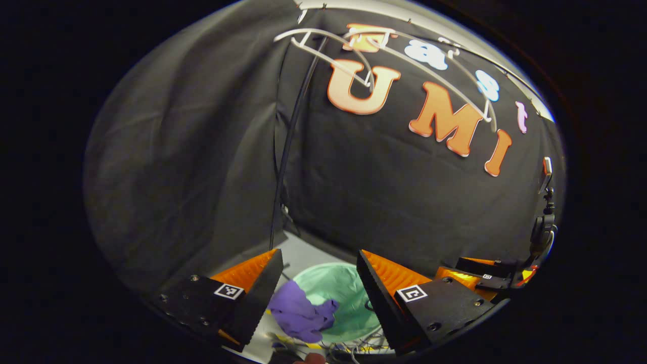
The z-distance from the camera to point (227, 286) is 0.057 m.
